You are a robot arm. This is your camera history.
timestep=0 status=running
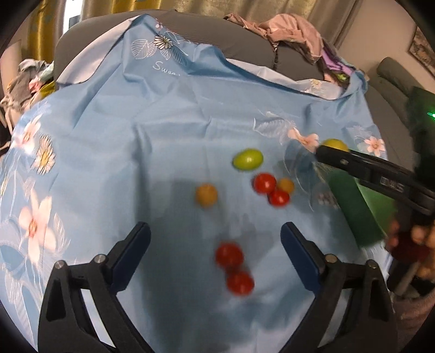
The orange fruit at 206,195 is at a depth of 18.4 centimetres.
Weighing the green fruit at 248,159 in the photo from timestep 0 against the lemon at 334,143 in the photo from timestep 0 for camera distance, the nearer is the lemon.
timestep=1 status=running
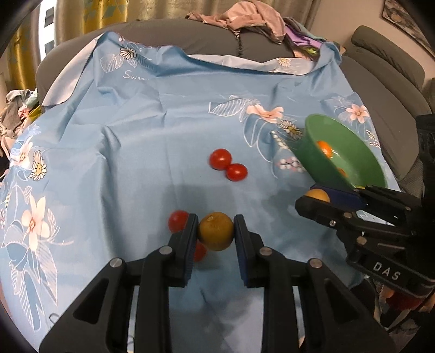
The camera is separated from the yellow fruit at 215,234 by 10.1 centimetres.
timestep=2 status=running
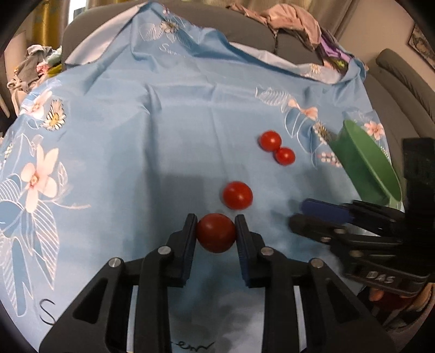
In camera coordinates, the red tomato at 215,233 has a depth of 10.3 centimetres.
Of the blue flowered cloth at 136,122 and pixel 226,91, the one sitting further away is pixel 226,91.
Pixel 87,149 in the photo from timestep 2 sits 15.0 centimetres from the camera.
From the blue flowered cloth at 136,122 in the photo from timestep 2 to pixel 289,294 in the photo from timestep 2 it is 19.8 centimetres.
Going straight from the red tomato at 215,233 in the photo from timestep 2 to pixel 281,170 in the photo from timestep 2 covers 15.1 centimetres.
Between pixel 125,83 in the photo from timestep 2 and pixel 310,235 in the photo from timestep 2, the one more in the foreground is pixel 310,235 in the photo from timestep 2.
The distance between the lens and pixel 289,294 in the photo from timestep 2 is 4.9 centimetres.
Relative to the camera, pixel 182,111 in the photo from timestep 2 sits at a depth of 23.3 centimetres.
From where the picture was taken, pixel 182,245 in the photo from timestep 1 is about 8.1 centimetres away.
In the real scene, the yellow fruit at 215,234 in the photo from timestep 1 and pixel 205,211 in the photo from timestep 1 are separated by 10.4 centimetres, point to point.
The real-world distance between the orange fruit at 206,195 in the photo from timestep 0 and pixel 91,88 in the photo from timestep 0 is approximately 33.9 centimetres.
